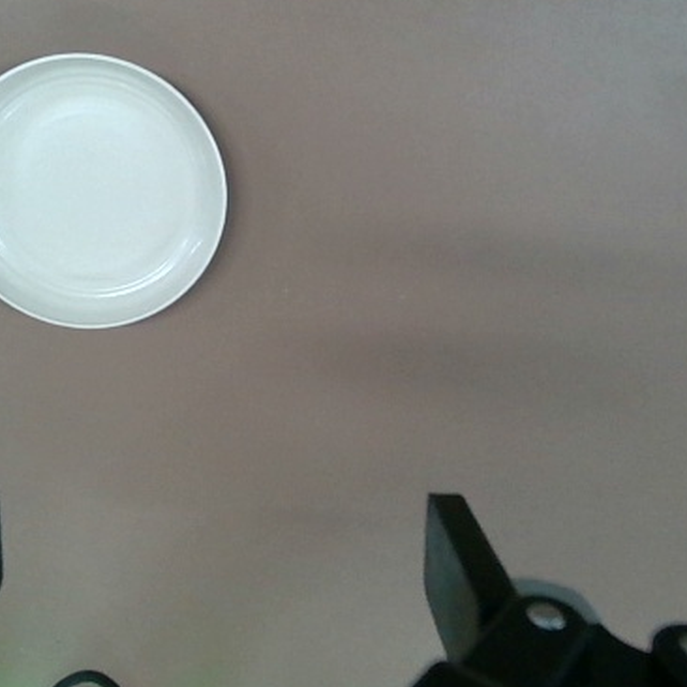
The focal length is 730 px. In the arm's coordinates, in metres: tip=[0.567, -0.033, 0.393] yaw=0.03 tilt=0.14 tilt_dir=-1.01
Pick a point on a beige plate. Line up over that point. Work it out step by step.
Beige plate: at (85, 190)
Going straight down, the gripper lands at: (210, 207)
Offset right in the image ≈ -0.091 m
Offset up in the image ≈ 0.014 m
Image right, in the arm's axes = (cos(yaw), sin(yaw)) = (cos(0.03), sin(0.03)) = (1.000, 0.030)
Image up, in the arm's axes = (-sin(yaw), cos(yaw)) = (-0.030, 1.000)
Move = offset right · image right + offset up · image up = -0.091 · (1.000, 0.030) + 0.014 · (-0.030, 1.000) = (-0.091, 0.011) m
Target = tip + move = (0.567, -0.033) + (-0.091, 0.011) = (0.476, -0.022) m
Length of the move = √((-0.091)² + 0.011²) = 0.092 m
Lined up to begin with (within 0.02 m)? 0.092 ≥ 0.02, so no
